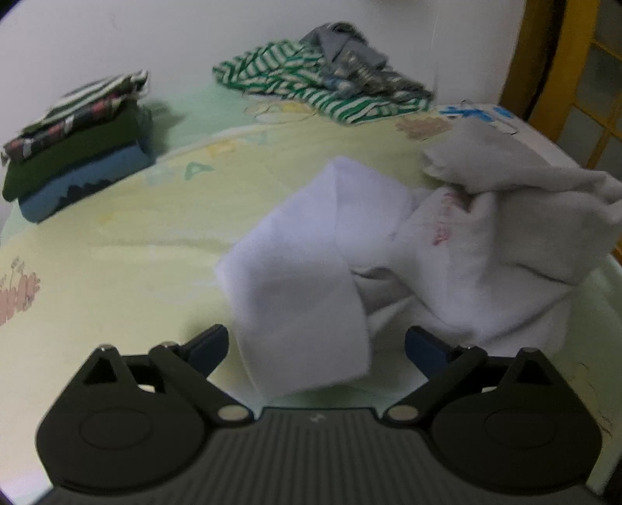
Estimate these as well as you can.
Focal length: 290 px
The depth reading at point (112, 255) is 221 millimeters.
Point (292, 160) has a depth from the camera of 317 millimeters.
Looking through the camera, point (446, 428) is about 52 millimeters away.
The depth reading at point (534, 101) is 1083 millimeters.
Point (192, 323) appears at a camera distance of 186 millimeters.
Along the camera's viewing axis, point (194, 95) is 459 millimeters out.
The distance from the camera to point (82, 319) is 177 millimeters.
